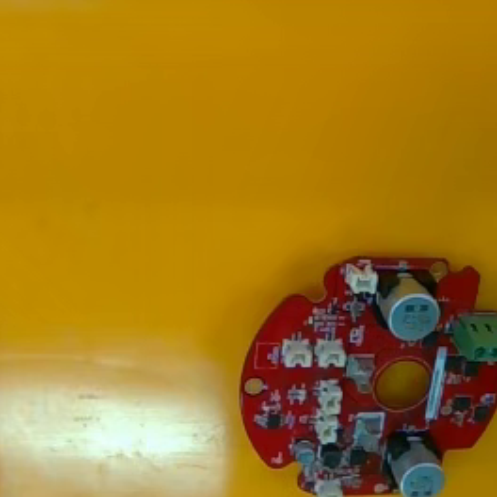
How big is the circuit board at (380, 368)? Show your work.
Real size ≈ 8.6 cm
Endpoints: (300, 472), (456, 271)
Apparent size = √((456 - 300)² + (472 - 271)²) = 254 px
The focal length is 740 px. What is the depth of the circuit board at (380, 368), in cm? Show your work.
Depth = focal length · real size / apparent size = 740 · 8.6 / 254 = 25.1 cm
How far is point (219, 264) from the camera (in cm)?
23.9
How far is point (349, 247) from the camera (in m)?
0.237
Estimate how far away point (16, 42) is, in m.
0.215
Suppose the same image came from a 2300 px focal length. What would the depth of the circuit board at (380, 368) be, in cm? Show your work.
Depth = focal length · real size / apparent size = 2300 · 8.6 / 254 = 77.9 cm
